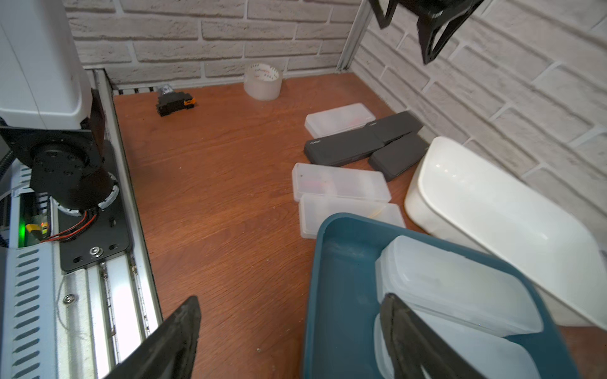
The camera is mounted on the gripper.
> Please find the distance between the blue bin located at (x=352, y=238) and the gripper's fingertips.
0.269 m
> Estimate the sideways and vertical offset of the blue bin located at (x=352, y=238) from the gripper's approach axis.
right by 0.094 m, then down by 0.137 m
